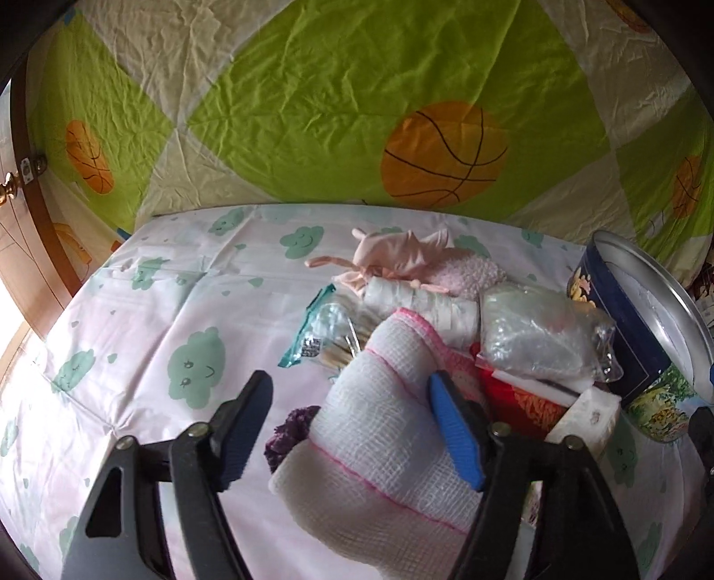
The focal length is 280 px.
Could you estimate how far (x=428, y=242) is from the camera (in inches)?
8.00

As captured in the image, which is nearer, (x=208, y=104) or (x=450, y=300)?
(x=450, y=300)

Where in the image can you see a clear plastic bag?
(536, 339)

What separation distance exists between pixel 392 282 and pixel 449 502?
14.0 cm

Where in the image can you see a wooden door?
(27, 232)

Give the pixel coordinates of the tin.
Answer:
[634, 339]

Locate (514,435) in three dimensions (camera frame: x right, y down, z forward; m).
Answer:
(0.052, 0.041, 0.067)

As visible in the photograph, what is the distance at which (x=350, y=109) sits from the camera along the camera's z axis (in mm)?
226

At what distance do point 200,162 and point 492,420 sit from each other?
1.298 feet

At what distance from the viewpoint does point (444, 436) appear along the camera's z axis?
9.1 cm

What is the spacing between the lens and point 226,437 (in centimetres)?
7.2

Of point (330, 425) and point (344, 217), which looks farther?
point (344, 217)

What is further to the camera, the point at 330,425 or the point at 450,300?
the point at 450,300

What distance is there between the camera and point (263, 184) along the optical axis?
310mm

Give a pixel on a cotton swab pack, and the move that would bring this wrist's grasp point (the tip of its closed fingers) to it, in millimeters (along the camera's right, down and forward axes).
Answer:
(321,335), offset (-15, -17, 27)

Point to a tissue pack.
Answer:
(585, 415)

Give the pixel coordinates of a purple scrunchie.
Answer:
[288,431]

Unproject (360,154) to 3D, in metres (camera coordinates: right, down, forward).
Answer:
(0.013, -0.165, 0.266)

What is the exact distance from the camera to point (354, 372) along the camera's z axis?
0.109 metres

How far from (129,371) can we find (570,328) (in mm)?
286

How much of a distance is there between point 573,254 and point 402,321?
0.365 m

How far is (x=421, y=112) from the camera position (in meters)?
0.221

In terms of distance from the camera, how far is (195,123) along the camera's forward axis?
0.233m
